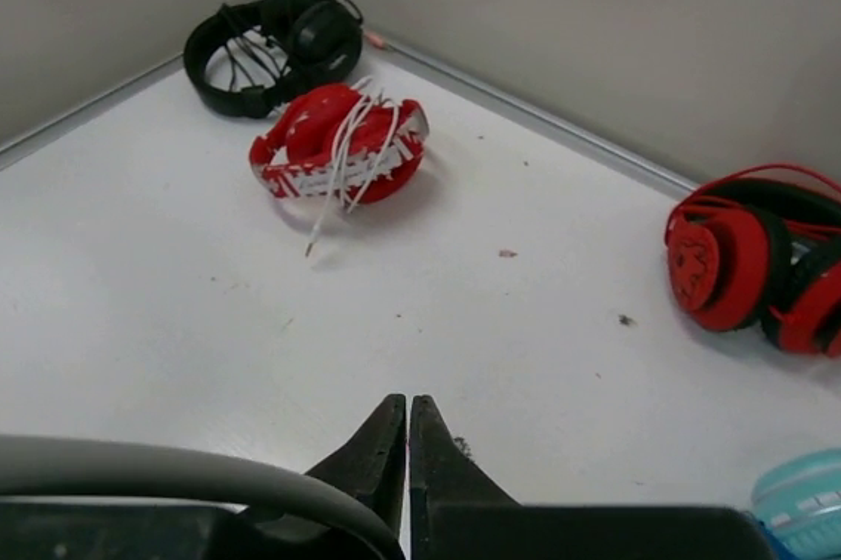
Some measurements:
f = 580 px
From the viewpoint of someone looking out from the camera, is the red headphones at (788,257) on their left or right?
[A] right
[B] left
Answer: A
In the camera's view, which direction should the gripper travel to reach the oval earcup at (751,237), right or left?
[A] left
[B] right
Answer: B
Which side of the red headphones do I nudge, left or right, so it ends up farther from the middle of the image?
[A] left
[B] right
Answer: A
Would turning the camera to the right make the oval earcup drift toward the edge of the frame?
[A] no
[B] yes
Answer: A
